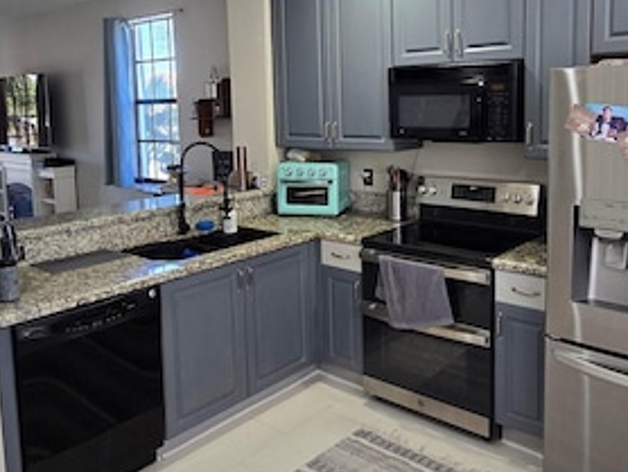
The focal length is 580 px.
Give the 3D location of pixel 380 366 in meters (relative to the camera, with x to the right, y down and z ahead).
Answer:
(0.36, 0.65, 3.13)

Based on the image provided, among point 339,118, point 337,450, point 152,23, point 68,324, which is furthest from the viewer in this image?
point 152,23

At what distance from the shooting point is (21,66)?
22.2ft

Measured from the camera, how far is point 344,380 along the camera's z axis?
348 cm

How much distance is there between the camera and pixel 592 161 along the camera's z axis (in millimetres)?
2037

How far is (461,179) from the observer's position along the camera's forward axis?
3.26 metres

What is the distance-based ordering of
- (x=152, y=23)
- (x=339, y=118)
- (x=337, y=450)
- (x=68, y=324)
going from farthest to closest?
(x=152, y=23) > (x=339, y=118) > (x=337, y=450) > (x=68, y=324)

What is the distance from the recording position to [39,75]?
246 inches

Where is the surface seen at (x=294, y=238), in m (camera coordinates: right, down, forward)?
(-0.09, -0.01, 3.20)

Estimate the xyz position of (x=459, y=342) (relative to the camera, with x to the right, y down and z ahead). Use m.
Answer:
(0.69, 0.47, 2.77)

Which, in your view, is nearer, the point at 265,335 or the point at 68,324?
the point at 68,324

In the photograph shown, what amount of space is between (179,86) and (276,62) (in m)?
1.75

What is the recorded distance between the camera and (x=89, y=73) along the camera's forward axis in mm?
5904

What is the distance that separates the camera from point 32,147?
6618mm

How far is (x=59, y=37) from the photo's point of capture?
20.1 feet

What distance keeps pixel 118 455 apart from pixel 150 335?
49 cm

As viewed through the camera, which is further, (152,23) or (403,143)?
(152,23)

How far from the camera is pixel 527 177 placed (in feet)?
9.92

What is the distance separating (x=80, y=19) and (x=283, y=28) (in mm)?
3349

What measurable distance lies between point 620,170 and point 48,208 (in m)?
6.14

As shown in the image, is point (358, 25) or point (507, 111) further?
point (358, 25)

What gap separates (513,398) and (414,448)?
1.75 ft

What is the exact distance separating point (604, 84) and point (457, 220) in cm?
143
